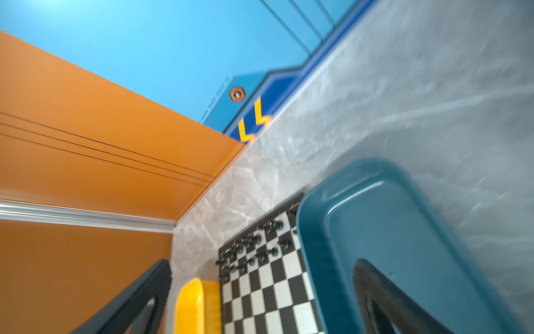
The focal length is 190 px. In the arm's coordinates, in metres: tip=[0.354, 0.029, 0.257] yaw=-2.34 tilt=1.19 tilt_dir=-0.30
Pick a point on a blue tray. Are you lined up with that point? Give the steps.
Blue tray: at (368, 216)
Where the gripper would land, going straight down: (401, 271)
Offset right in the picture: about -0.022 m
Offset up in the picture: about 0.068 m
Picture right, in the arm's axes = (cos(yaw), sin(yaw)) = (cos(-2.34), sin(-2.34)) = (-0.696, -0.718)
Picture up, in the arm's axes = (-sin(yaw), cos(yaw)) = (0.718, -0.696)
Move = offset right * picture right + offset up * picture up = -0.022 * (-0.696, -0.718) + 0.068 * (0.718, -0.696) = (0.064, -0.032) m
Goal = tip + move = (0.354, 0.029) + (0.064, -0.032) = (0.418, -0.003) m
Length of the move = sqrt(0.064^2 + (-0.032)^2) = 0.072 m
Lined up (within 0.02 m)? 0.072 >= 0.02, so no
